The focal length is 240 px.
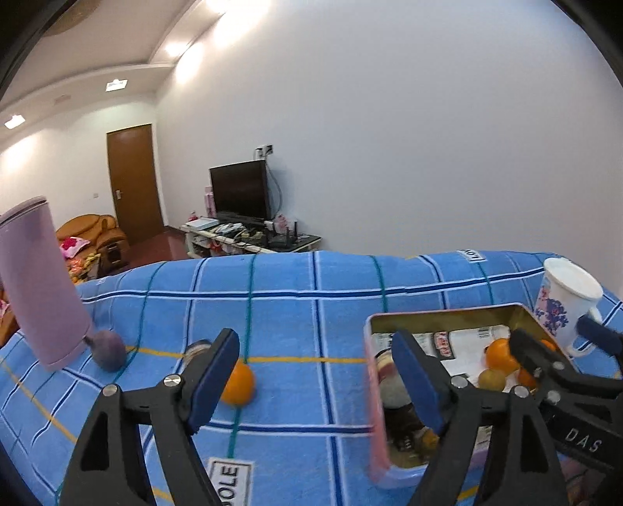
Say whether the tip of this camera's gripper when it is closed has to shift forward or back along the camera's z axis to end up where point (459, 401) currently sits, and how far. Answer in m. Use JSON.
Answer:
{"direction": "back", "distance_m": 0.072}

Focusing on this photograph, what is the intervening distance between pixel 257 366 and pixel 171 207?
407.1cm

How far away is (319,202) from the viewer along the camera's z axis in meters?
1.521

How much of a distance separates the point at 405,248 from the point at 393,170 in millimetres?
433

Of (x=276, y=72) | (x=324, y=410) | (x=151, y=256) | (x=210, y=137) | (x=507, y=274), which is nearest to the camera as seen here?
(x=324, y=410)

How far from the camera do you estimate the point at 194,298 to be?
0.272 meters

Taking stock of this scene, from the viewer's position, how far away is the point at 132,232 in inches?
129.85

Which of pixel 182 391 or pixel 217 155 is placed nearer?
pixel 182 391

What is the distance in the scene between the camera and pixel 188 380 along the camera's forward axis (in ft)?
0.228

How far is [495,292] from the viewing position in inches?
9.88

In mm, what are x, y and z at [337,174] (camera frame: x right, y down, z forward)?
(139, -564, 1368)

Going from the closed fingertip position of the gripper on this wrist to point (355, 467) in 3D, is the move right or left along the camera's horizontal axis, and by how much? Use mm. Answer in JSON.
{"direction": "right", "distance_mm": 29}

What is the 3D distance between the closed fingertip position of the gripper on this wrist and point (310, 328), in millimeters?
129

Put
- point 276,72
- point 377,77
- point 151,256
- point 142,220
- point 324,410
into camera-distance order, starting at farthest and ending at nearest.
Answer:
point 142,220 → point 151,256 → point 276,72 → point 377,77 → point 324,410

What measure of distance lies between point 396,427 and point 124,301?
1.199ft

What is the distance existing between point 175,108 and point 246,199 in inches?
91.69

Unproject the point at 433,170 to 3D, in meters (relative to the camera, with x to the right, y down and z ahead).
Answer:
(0.591, -0.481, 1.005)

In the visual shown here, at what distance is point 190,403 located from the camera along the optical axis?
6.1 cm

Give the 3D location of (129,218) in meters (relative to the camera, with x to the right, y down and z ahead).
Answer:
(-3.211, -0.867, 3.195)

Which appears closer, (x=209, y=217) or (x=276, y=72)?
(x=276, y=72)

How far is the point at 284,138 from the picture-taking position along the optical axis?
1.501 meters

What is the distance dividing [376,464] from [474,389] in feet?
0.297

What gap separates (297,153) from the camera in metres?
1.485

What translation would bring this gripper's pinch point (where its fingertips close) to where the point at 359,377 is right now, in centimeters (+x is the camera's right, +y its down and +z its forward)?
(4.2, 6.7, 7.4)

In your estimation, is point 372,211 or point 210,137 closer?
point 372,211

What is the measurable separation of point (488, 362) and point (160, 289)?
0.401 meters

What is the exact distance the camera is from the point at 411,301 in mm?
259
